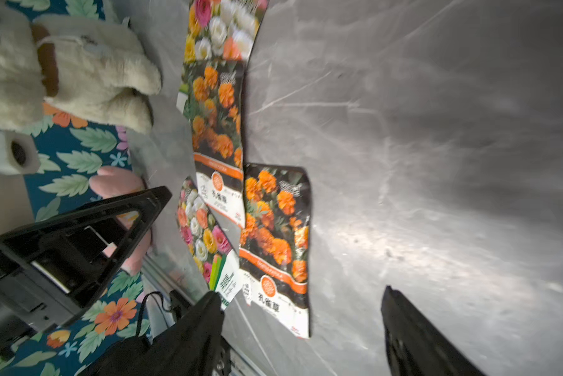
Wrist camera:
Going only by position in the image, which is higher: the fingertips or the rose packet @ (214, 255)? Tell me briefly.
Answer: The rose packet @ (214, 255) is higher in the image.
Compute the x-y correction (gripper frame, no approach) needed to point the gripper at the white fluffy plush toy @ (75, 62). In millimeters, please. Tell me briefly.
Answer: Move 286 millimeters to the left and 94 millimeters up.
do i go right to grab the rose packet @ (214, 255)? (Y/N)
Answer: N
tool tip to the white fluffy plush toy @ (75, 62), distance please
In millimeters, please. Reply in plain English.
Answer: Straight-line range from the fingertips to the white fluffy plush toy @ (75, 62): 387 millimeters.
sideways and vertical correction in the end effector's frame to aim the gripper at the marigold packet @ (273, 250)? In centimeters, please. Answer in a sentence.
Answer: It's 2.7 centimeters to the left and 8.0 centimeters down in the gripper's frame.
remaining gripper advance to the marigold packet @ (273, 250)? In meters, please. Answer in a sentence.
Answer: Along the tool axis, the marigold packet @ (273, 250) sits beyond the tool tip by 0.118 meters.
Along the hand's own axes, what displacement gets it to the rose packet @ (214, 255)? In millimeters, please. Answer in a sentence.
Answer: It's 125 millimeters to the left, 147 millimeters down and 179 millimeters forward.
